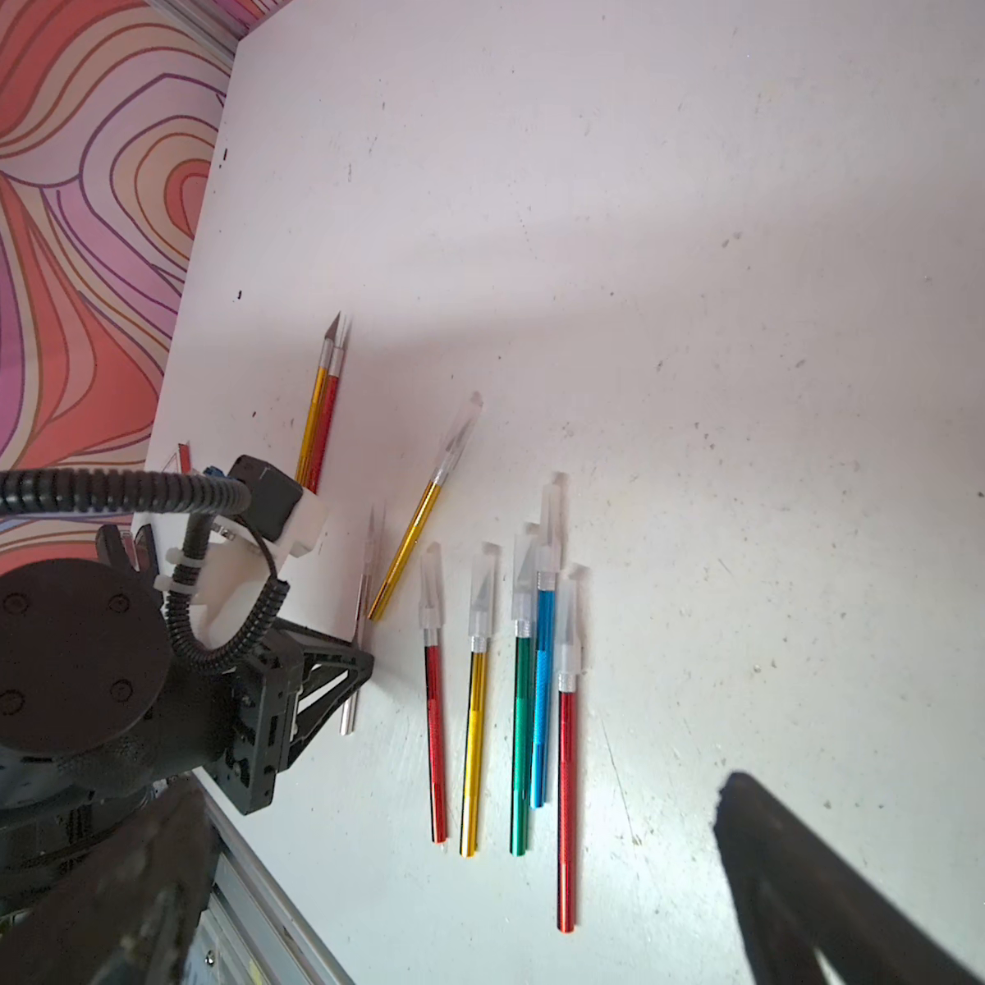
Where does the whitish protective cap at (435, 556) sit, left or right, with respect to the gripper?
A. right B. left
B
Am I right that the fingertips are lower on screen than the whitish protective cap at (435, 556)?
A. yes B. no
A
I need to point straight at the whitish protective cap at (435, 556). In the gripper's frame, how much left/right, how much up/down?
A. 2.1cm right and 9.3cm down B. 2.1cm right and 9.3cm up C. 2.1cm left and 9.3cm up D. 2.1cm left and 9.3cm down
D
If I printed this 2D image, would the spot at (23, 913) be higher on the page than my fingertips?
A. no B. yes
A
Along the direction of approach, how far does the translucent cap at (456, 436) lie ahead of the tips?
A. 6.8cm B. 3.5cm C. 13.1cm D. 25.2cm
D
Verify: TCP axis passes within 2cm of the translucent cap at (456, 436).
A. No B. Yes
A
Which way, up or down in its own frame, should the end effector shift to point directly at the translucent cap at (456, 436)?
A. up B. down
B
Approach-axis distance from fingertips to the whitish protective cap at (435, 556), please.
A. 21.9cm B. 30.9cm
A
